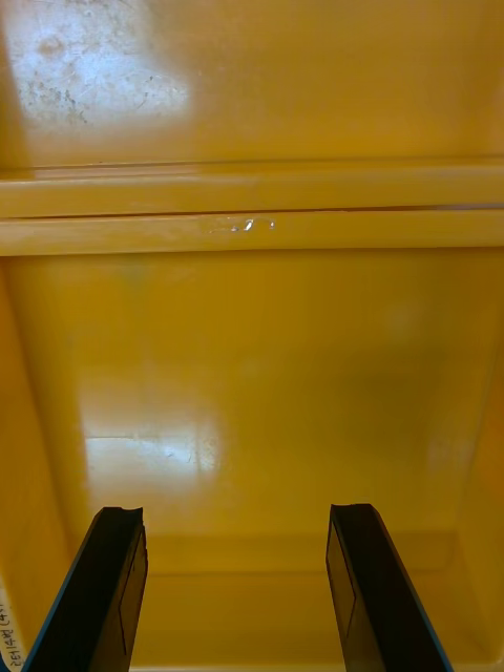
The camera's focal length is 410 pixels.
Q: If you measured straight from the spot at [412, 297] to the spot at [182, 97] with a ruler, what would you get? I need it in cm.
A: 17
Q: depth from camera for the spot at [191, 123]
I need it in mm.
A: 215
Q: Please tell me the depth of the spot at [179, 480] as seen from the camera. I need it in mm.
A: 296
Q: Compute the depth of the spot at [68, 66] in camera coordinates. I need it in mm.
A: 206
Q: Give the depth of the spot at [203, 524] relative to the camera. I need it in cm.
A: 31
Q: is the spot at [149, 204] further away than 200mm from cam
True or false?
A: False.
